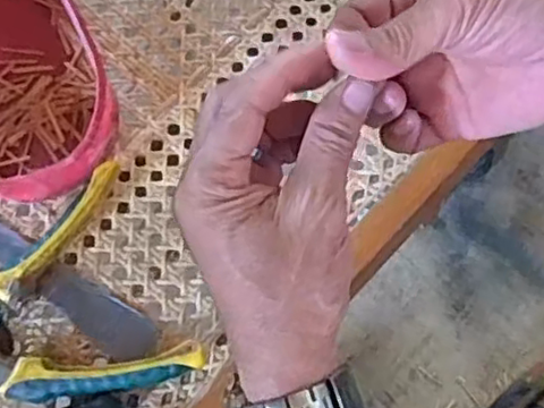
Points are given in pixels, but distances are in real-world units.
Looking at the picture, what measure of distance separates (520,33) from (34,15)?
1.147ft

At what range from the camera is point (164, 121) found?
48.0 cm

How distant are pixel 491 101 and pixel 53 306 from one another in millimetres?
286

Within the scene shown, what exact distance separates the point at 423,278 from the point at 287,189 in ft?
2.06

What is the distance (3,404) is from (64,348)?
44mm

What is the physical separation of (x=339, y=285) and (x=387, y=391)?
60.7 cm

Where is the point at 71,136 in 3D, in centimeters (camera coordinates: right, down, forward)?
(-13.1, -4.5, 47.2)

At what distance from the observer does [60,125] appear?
474mm

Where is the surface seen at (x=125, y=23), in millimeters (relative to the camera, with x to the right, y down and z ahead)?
(-104, -129, 504)

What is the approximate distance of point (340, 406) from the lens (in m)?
0.30

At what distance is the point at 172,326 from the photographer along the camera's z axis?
439 millimetres

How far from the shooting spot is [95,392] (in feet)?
1.36

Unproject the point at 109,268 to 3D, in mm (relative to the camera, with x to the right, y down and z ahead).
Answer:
(-101, 39, 454)

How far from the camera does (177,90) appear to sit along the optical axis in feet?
1.59

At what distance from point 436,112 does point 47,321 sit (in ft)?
0.87

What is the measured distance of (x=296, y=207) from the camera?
0.978 feet

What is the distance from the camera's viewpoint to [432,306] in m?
0.89

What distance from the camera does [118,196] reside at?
46.7 centimetres
